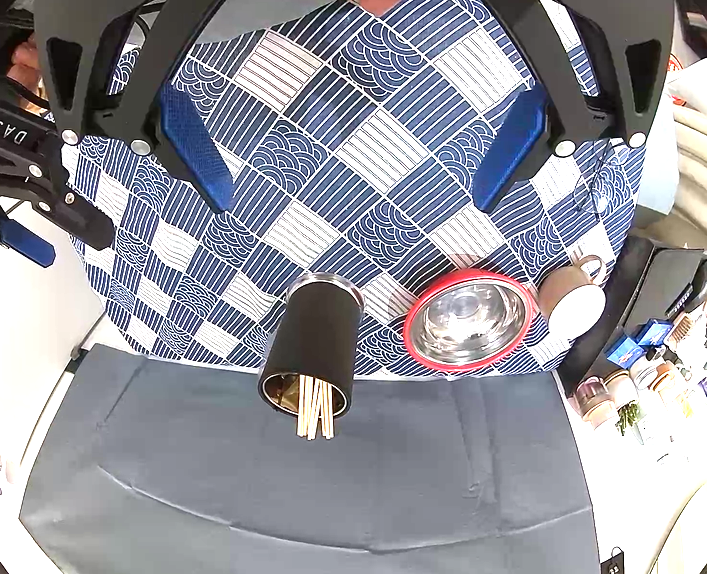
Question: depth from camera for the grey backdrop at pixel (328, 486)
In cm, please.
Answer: 37.1

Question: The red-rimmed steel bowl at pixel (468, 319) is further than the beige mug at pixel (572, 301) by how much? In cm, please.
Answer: 9.3

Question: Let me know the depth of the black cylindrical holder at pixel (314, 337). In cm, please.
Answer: 32.5

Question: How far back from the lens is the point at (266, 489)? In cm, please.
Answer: 36.3

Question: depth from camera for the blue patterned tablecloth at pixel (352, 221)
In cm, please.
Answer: 35.3

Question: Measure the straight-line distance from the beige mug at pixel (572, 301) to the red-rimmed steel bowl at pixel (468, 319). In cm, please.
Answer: 15.6

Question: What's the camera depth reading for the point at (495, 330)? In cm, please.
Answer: 39.5

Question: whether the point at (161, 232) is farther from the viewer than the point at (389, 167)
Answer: Yep

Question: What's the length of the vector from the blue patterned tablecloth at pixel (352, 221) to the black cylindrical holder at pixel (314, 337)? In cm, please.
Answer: 14.4

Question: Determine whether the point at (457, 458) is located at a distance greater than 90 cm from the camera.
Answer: Nope

